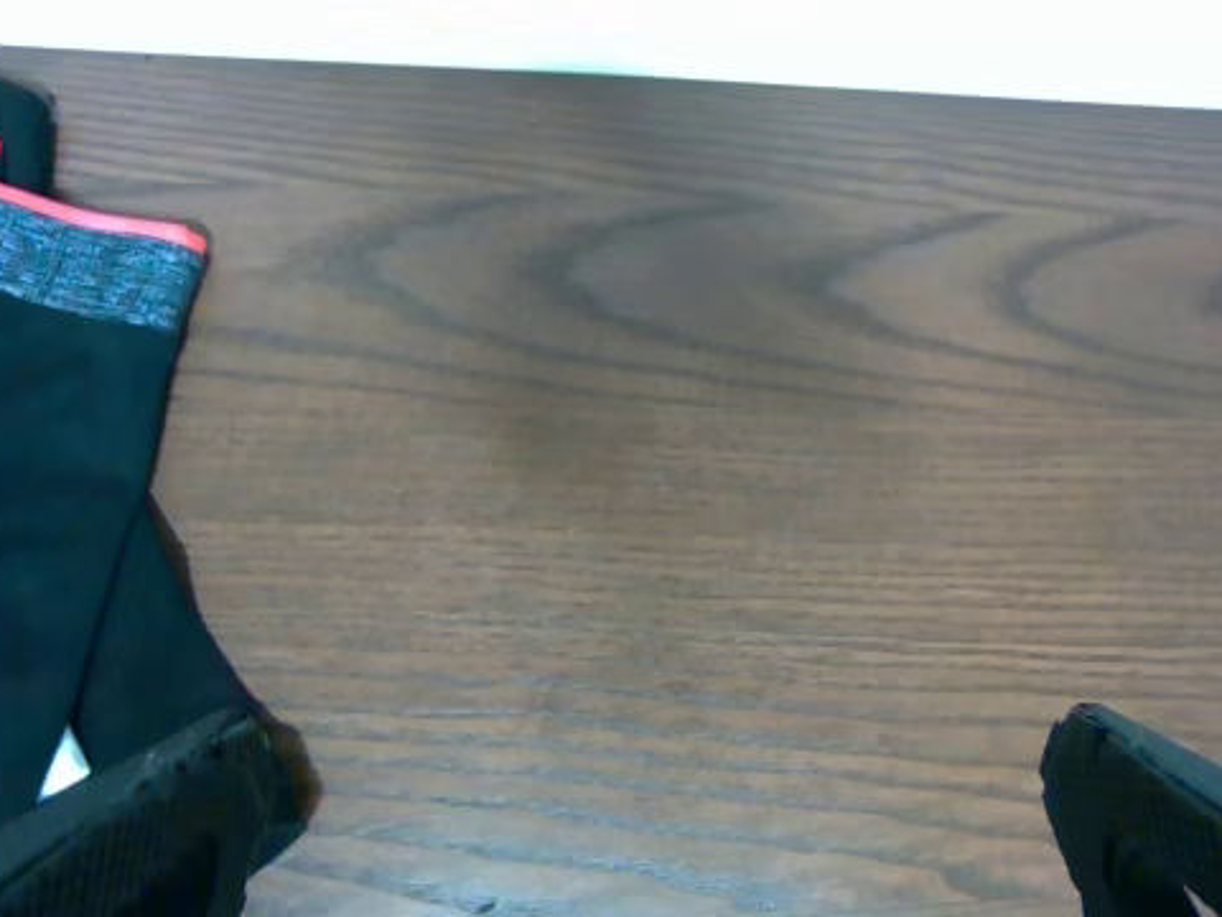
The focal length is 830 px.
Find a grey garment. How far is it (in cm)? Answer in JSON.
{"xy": [103, 276], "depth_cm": 31.9}
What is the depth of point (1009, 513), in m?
0.346
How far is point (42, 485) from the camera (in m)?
0.294
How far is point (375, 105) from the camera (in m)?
0.369
